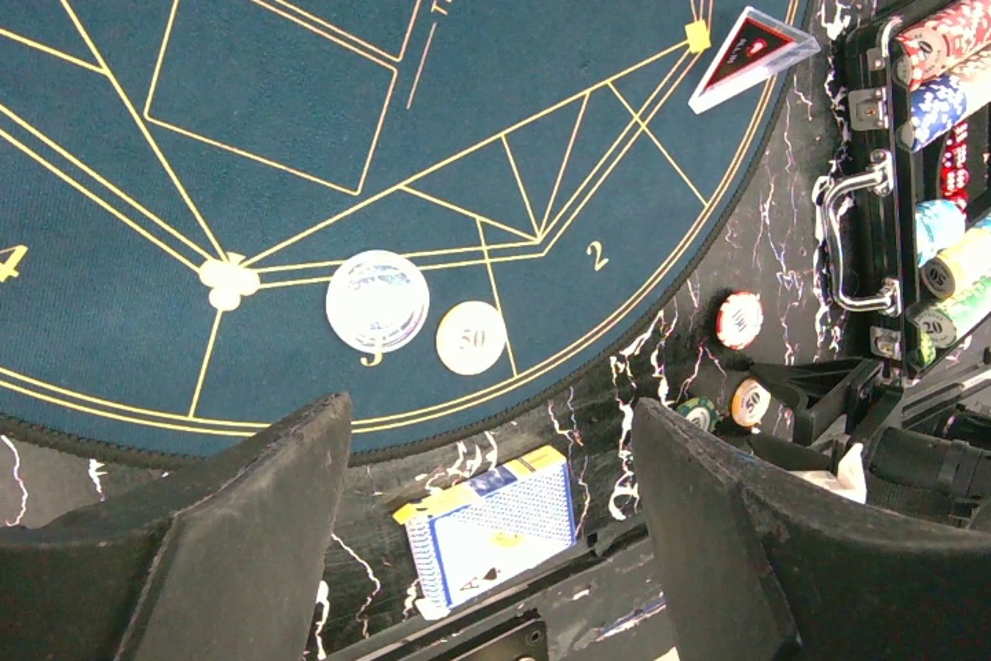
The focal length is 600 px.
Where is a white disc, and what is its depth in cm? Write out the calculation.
Position in the image: (472, 333)
Endpoints: (471, 302), (471, 375)
Apparent span = 375 − 302 = 73 px
Physical span ≈ 4.0 cm
Depth = focal length × physical span ÷ apparent span = 600 × 4.0 ÷ 73 = 32.9 cm
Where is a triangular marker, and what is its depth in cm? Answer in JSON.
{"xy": [764, 44], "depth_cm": 33.8}
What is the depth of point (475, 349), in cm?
32.4
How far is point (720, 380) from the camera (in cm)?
43.9
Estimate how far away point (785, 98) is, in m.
0.394
